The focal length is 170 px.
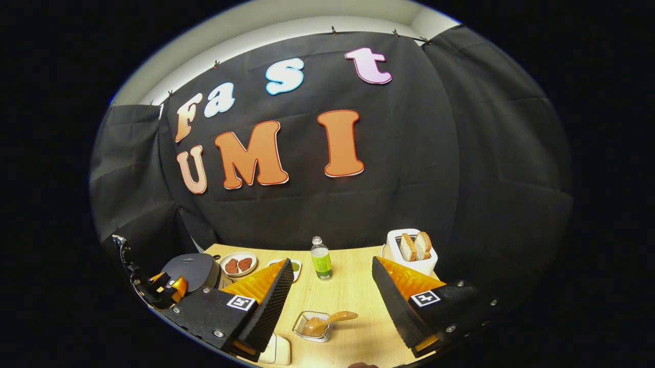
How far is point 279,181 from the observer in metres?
0.677

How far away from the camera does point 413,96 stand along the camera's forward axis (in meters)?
0.538

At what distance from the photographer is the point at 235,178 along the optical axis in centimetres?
68.0

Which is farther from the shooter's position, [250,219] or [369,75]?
[250,219]

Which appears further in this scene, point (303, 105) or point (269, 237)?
point (269, 237)

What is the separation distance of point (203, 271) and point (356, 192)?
65.0 cm

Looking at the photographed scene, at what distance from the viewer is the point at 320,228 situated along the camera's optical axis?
728 millimetres

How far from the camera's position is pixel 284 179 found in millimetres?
674

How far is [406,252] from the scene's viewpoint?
0.368 m

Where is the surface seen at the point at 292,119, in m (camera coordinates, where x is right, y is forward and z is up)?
(-0.147, 0.604, 0.321)

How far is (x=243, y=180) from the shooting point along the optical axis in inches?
27.05

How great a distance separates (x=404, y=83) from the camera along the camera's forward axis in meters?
0.527

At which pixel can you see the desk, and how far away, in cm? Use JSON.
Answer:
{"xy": [353, 291], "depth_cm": 41.8}

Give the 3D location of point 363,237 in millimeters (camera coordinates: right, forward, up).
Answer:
(162, 720, -263)

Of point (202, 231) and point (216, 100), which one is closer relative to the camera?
point (216, 100)

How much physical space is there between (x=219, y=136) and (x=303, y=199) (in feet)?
1.804

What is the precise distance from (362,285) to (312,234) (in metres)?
0.374

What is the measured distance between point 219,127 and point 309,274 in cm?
86.8
